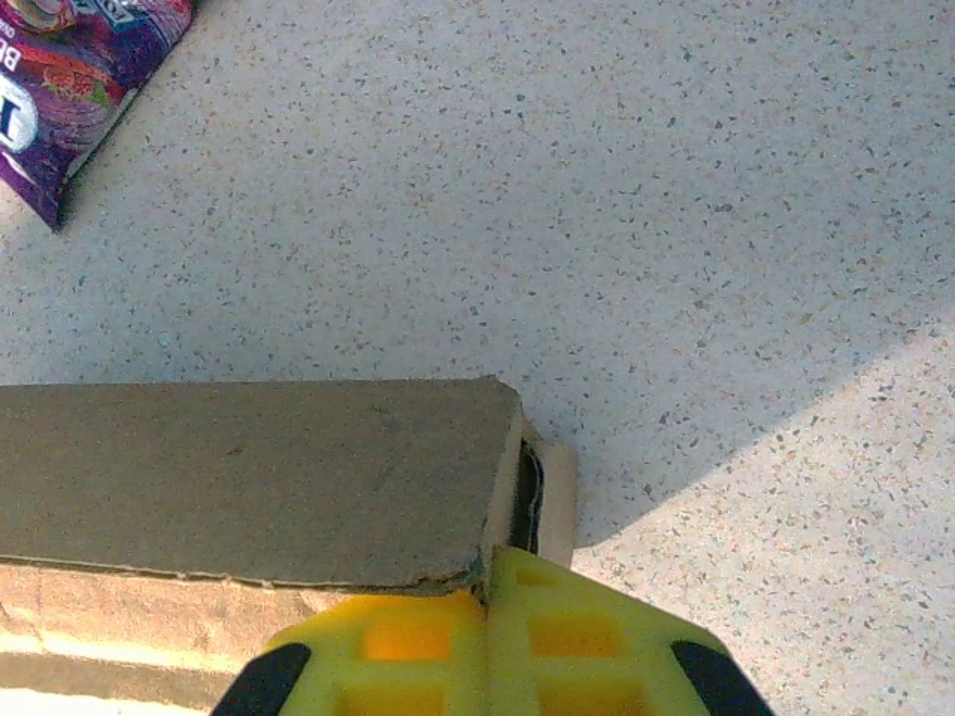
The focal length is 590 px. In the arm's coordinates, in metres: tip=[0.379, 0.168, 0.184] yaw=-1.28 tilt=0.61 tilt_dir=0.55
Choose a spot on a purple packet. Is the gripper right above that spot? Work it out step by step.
Purple packet: at (78, 58)
Going straight down, the gripper lands at: (555, 489)
Gap right in the image: about -0.237 m
Gap up in the image: about 0.217 m
Image right, in the arm's axes = (cos(yaw), sin(yaw)) = (cos(-1.28), sin(-1.28)) = (0.287, -0.958)
Image up, in the arm's axes = (-sin(yaw), cos(yaw)) = (0.958, 0.287)
Move = gap right * image right + gap up * image up = -0.237 * (0.287, -0.958) + 0.217 * (0.958, 0.287) = (0.140, 0.289) m
New position = tip + move = (0.379, 0.168) + (0.140, 0.289) = (0.519, 0.457) m
Length of the move = sqrt(0.140^2 + 0.289^2) = 0.321 m
Lined up (within 0.02 m)? 0.321 >= 0.02, so no
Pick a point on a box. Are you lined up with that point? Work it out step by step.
Box: at (184, 518)
Going straight down, the gripper lands at: (555, 489)
Gap right in the image: about -0.052 m
Gap up in the image: about 0.009 m (measured in the arm's xy plane; from this camera angle, the point appears below the landing spot)
Image right, in the arm's axes = (cos(yaw), sin(yaw)) = (cos(-1.28), sin(-1.28)) = (0.287, -0.958)
Image up, in the arm's axes = (-sin(yaw), cos(yaw)) = (0.958, 0.287)
Move = gap right * image right + gap up * image up = -0.052 * (0.287, -0.958) + 0.009 * (0.958, 0.287) = (-0.006, 0.052) m
New position = tip + move = (0.379, 0.168) + (-0.006, 0.052) = (0.373, 0.220) m
Length of the move = sqrt((-0.006)^2 + 0.052^2) = 0.052 m
Lined up (within 0.02 m)? 0.052 >= 0.02, so no
